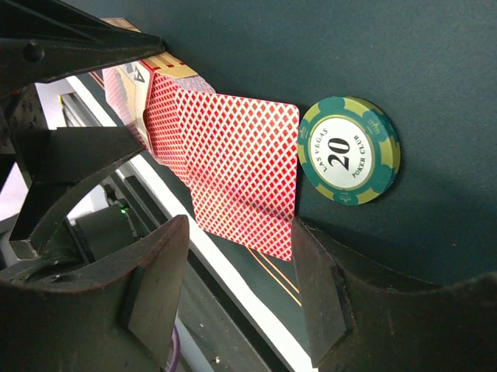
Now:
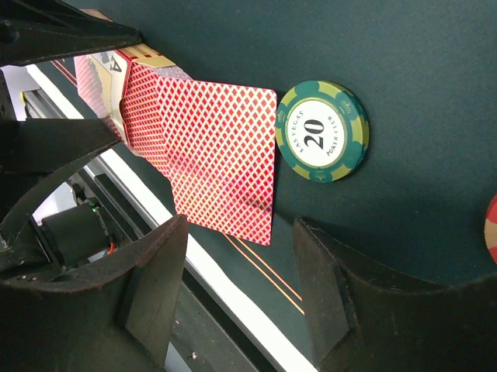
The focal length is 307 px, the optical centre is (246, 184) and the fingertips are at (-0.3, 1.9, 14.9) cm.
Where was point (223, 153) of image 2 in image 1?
[243, 167]
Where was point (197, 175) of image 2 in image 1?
[217, 187]
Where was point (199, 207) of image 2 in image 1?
[219, 219]
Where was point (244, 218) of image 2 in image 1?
[264, 232]
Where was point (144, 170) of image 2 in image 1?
[168, 177]
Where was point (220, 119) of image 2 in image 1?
[239, 133]
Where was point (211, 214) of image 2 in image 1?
[231, 226]
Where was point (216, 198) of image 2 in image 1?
[236, 211]
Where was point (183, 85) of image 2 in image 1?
[202, 98]
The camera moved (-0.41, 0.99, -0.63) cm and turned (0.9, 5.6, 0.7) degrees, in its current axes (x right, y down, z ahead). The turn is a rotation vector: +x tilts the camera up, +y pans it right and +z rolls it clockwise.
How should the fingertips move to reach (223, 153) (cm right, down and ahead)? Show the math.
In image 1: (243, 167)
Lens distortion: small
Corrected for the turn = (243, 167) rotated by (-0.9, -5.6, -0.7) degrees = (213, 172)
Parallax in y = 172 - 153 = 19 px
Pixels from centre = 172 - 184 = -12 px
Depth = (focal length * move down - pixels from centre * move ahead) / parallax = (307 * 0.99 - (-12) * (-0.63)) / 19 = (303.93 - 7.56) / 19 = 296.37 / 19 = 15.6 cm
Right of the camera = (x - centre x) * depth / focal length = (223 - 246) * 15.6 / 307 = -1.2 cm
Down from the camera = (y - centre y) * depth / focal length = (153 - 184) * 15.6 / 307 = -1.6 cm
From the fingertips = (right, down, depth) - fingertips = (-1.2, -1.6, 15.6) - (-0.3, 1.9, 14.9) = (-0.9, -3.5, 0.7) cm
Between the fingers? no
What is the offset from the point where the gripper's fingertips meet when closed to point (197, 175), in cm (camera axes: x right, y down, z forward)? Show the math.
In image 1: (217, 187)
Lens distortion: small
Corrected for the turn = (217, 187) rotated by (-0.9, -5.6, -0.7) degrees = (186, 192)
Parallax in y = 192 - 175 = 17 px
Pixels from centre = 192 - 184 = 8 px
Depth = (focal length * move down - pixels from centre * move ahead) / parallax = (307 * 0.99 - 8 * (-0.63)) / 17 = (303.93 - (-5.04)) / 17 = 308.97 / 17 = 18.2 cm
Right of the camera = (x - centre x) * depth / focal length = (197 - 246) * 18.2 / 307 = -2.9 cm
Down from the camera = (y - centre y) * depth / focal length = (175 - 184) * 18.2 / 307 = -0.5 cm
From the fingertips = (right, down, depth) - fingertips = (-2.9, -0.5, 18.2) - (-0.3, 1.9, 14.9) = (-2.6, -2.4, 3.3) cm
Between the fingers? no
